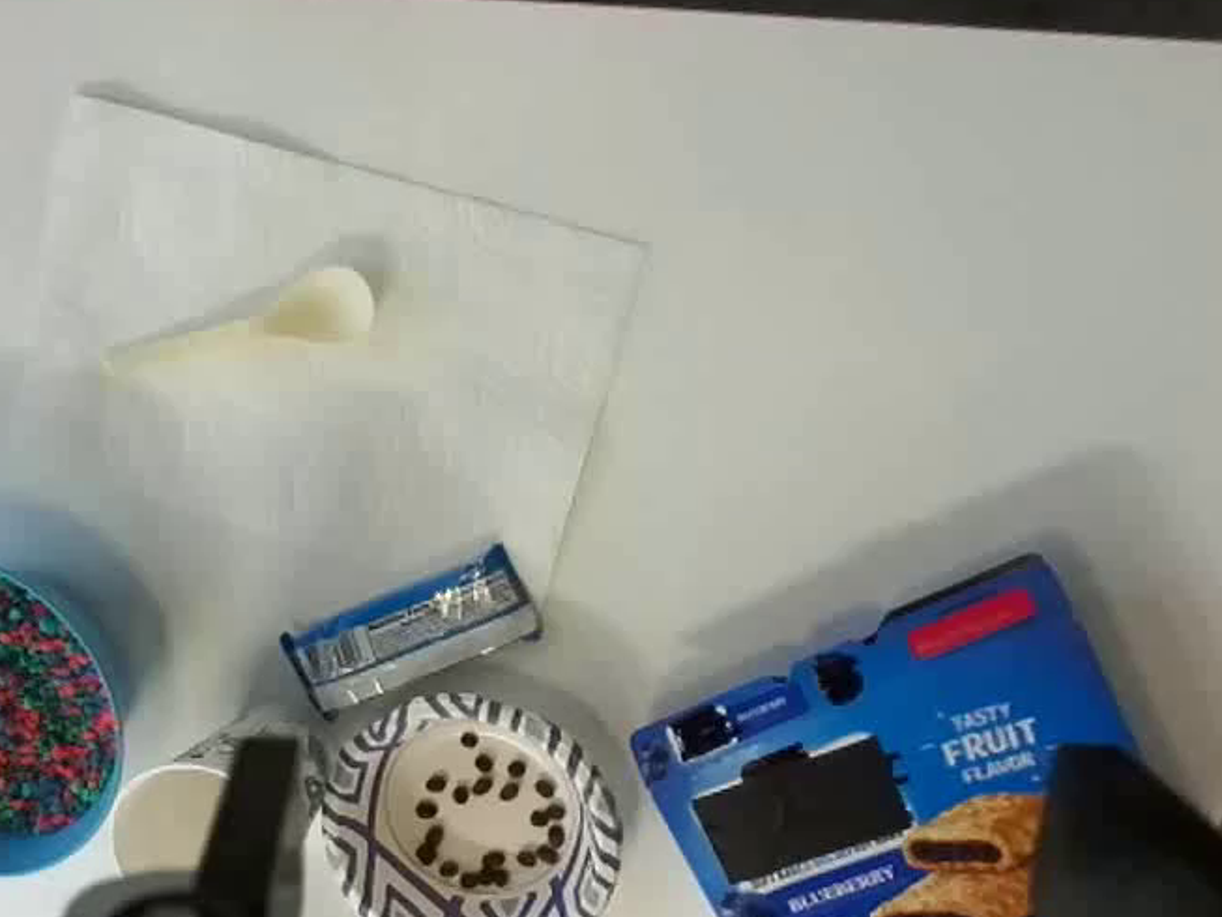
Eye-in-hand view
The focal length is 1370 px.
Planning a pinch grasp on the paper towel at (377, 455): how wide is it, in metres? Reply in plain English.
Something like 0.282 m.
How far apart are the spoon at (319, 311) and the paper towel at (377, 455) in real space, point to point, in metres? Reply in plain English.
roughly 0.073 m
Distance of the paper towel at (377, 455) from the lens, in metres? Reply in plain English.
That's 0.662 m.
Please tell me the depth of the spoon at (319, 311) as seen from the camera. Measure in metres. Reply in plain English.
0.647 m.
